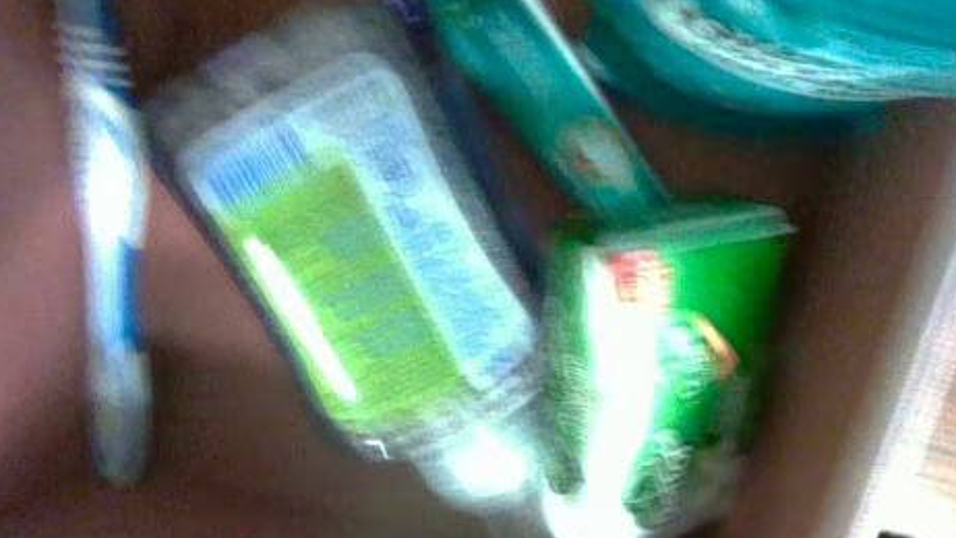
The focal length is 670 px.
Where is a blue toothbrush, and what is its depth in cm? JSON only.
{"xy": [110, 168], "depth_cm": 16.2}
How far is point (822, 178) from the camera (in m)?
0.20
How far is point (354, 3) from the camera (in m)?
0.19
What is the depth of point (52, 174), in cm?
15.4
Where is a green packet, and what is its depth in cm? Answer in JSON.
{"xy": [663, 286], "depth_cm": 14.6}
